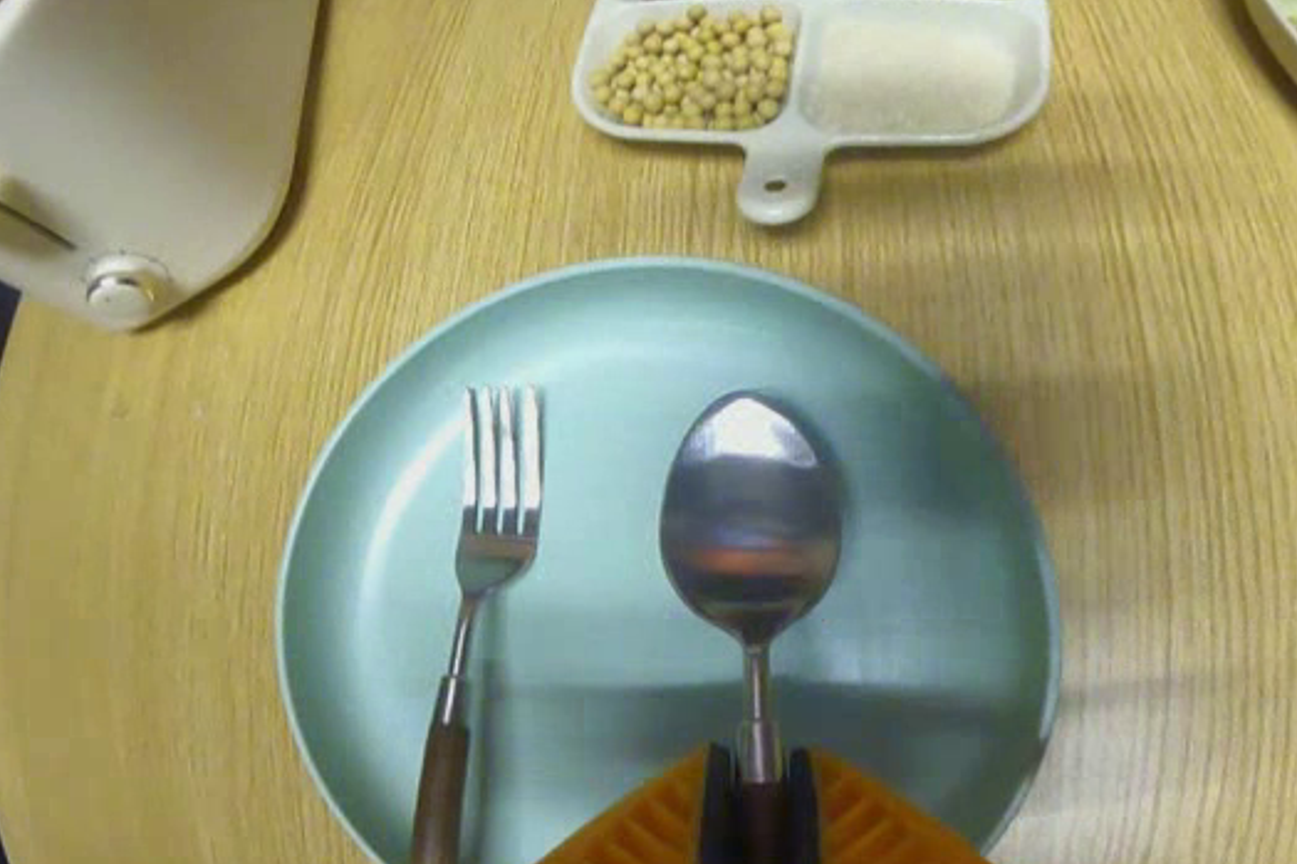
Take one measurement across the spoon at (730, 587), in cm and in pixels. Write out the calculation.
Real size ≈ 3.4 cm
Edge pixels: (674, 587), (825, 587)
Apparent size = 825 − 674 = 151 px
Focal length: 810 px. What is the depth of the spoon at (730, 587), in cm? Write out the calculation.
Depth = focal length × real size / apparent size = 810 × 3.4 / 151 = 18.2 cm
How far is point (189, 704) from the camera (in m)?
0.231
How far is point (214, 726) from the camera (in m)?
0.227
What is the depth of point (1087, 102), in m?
0.235
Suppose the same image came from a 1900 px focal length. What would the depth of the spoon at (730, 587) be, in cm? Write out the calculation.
Depth = focal length × real size / apparent size = 1900 × 3.4 / 151 = 42.8 cm
